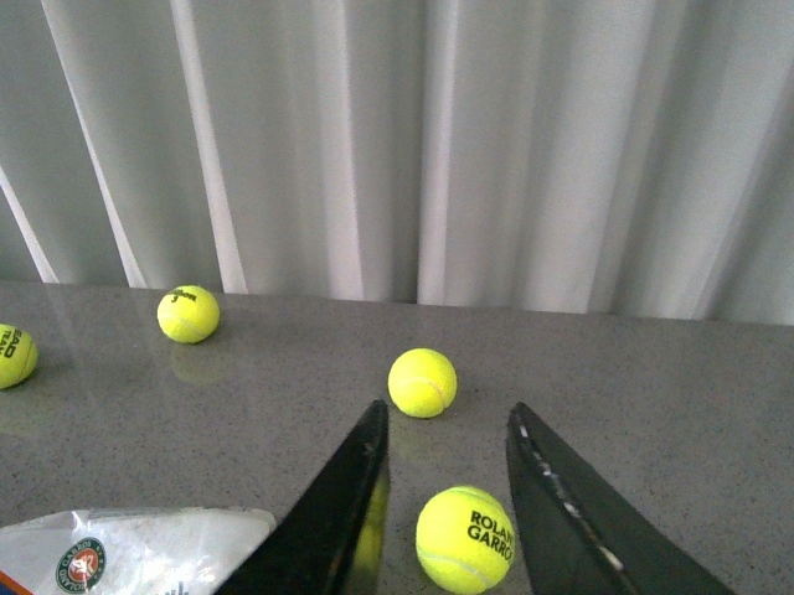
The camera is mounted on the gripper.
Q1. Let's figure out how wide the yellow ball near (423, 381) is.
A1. 0.065 m

